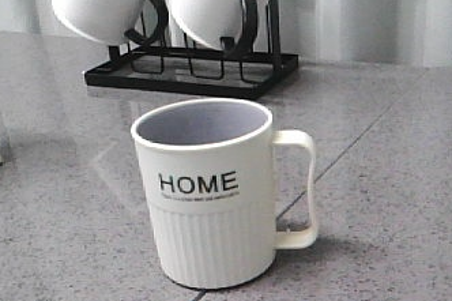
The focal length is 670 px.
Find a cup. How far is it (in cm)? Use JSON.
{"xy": [204, 151], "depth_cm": 35.9}
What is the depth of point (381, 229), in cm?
45.7
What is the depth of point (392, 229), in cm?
45.6
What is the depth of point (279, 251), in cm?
44.0
